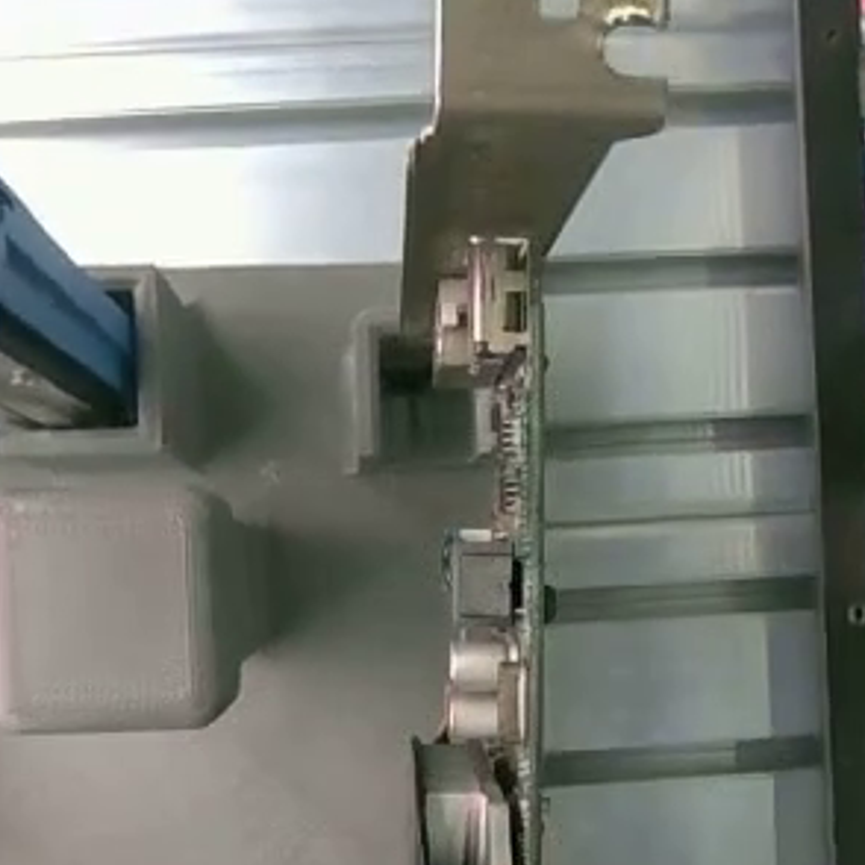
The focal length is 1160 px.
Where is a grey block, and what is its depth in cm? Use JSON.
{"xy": [122, 584], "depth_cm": 13.5}
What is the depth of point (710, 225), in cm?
28.2
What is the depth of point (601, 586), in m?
0.285
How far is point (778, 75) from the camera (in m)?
0.281
